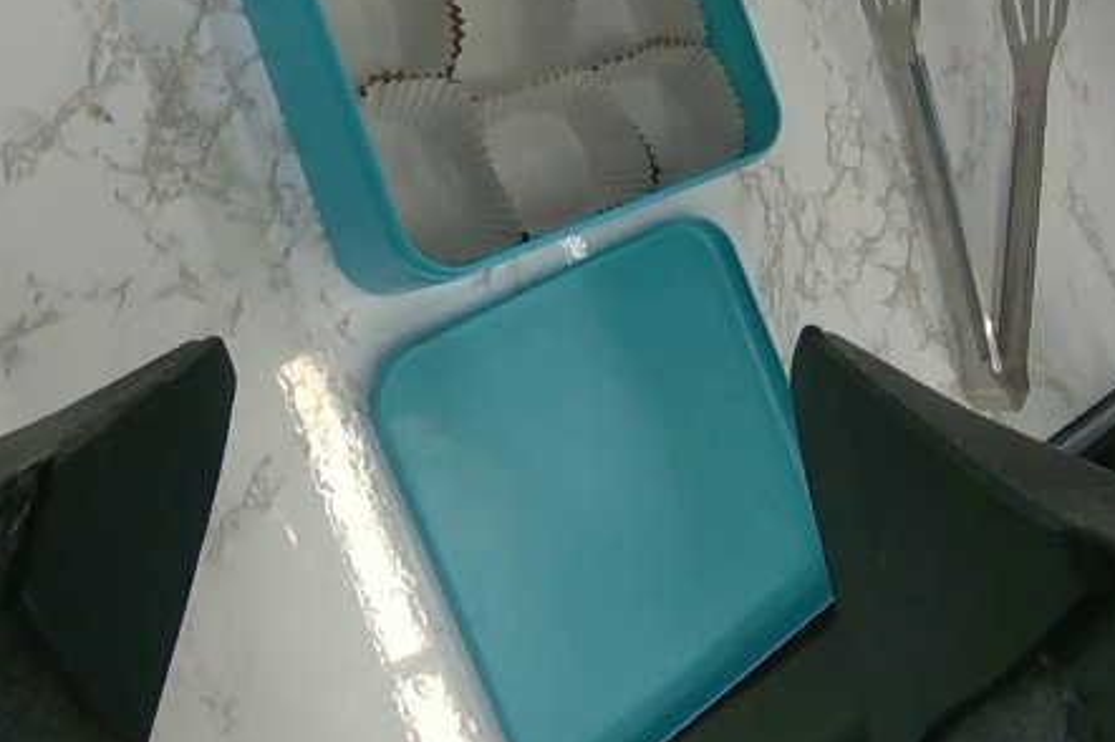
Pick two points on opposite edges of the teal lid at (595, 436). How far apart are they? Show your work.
Actual span ≈ 19.0 cm
Endpoints: (532, 287), (709, 703)
Span in the image = √((709 - 532)² + (703 - 287)²) = 452 px
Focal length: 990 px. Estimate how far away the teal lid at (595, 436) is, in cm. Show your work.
Depth = focal length · actual span / span in the image = 990 · 19.0 / 452 = 41.6 cm
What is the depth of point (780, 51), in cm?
49.8
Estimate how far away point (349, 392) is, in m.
0.36
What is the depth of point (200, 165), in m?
0.35
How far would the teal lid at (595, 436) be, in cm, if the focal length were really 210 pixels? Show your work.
Depth = focal length · actual span / span in the image = 210 · 19.0 / 452 = 8.8 cm
